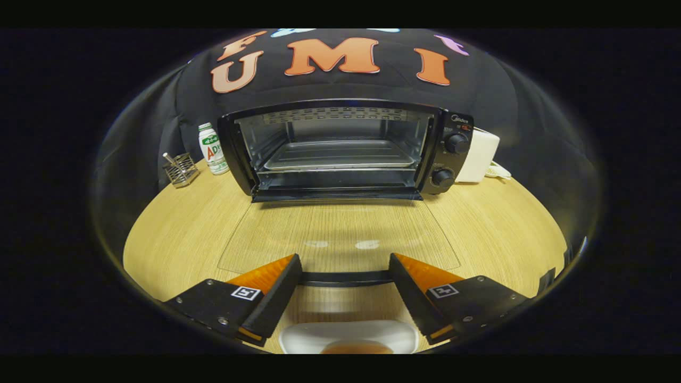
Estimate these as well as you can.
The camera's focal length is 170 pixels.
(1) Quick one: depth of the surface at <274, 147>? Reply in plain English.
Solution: 306 millimetres or so.
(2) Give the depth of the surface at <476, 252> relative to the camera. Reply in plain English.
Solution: I'd say 186 millimetres.
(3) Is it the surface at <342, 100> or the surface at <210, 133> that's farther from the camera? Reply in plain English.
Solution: The surface at <210, 133>.
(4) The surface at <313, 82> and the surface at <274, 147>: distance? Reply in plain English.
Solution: Roughly 458 millimetres.
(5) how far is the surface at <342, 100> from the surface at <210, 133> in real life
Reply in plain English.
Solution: My estimate is 400 millimetres.
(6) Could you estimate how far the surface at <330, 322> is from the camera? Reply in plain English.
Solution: It's 132 millimetres away.
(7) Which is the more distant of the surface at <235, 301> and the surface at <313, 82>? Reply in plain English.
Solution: The surface at <313, 82> is farther.
